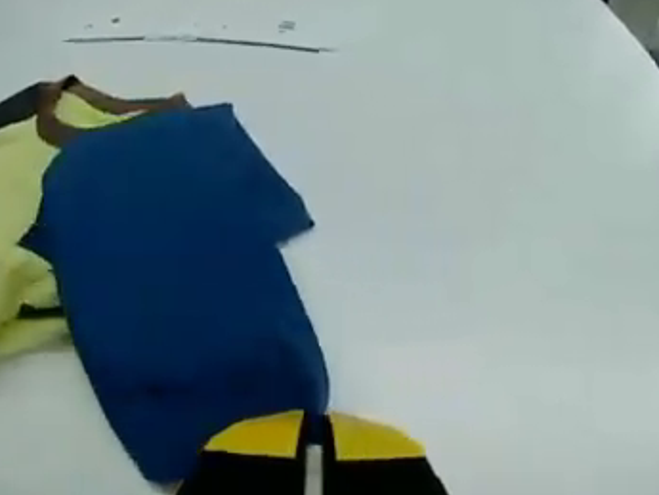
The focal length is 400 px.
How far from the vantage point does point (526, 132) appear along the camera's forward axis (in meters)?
0.264

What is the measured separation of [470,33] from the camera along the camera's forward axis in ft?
1.167

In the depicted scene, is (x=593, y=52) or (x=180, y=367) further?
(x=593, y=52)

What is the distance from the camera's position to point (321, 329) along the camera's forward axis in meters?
0.172

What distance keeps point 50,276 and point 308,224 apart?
0.132 meters

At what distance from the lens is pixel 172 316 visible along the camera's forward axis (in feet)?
0.453

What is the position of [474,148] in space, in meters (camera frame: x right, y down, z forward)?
(0.097, -0.064, 0.248)

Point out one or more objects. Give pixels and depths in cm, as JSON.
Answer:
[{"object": "thin pale strip", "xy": [195, 39], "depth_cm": 31.8}, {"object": "blue panel", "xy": [178, 270], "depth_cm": 15.1}, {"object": "brown collar", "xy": [107, 102], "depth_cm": 24.3}]

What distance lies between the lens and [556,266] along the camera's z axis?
0.198m

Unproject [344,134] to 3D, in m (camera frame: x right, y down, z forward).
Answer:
(0.010, -0.071, 0.246)

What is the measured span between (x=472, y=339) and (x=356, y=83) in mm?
202

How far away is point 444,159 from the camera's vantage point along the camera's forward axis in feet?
0.783

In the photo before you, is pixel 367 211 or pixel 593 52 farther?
pixel 593 52

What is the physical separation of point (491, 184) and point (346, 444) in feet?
0.618

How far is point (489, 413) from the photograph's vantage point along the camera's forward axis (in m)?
0.154

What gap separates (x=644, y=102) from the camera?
1.075 ft

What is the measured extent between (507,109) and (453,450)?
246mm

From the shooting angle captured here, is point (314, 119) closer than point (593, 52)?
Yes
